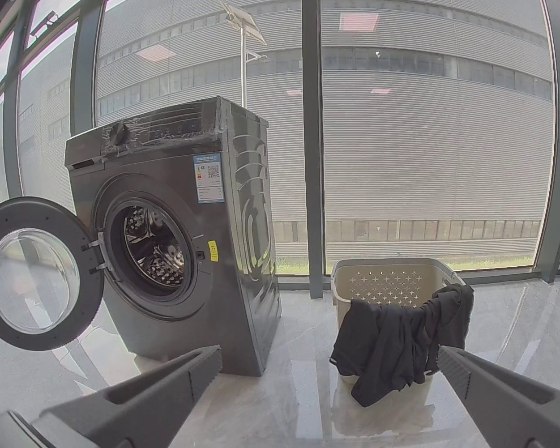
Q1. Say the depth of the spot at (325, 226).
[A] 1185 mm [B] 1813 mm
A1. A

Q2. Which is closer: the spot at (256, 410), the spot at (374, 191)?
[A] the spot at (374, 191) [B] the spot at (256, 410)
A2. B

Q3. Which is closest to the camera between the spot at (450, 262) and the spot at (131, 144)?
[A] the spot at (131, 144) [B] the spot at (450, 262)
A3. A

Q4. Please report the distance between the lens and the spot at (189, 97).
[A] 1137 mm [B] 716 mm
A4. A

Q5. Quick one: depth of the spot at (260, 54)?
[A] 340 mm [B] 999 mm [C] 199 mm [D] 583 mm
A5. B

